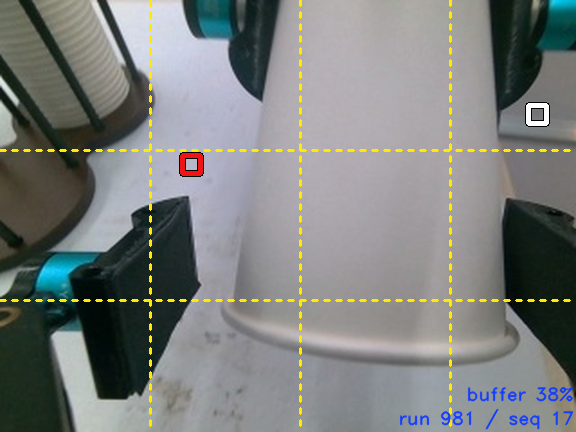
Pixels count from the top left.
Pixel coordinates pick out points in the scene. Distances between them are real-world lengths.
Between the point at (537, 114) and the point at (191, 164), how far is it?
~1197 mm

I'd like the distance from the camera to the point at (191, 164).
The point at (191, 164) sits about 283 mm away.

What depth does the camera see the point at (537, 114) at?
Estimated at 1119 mm.

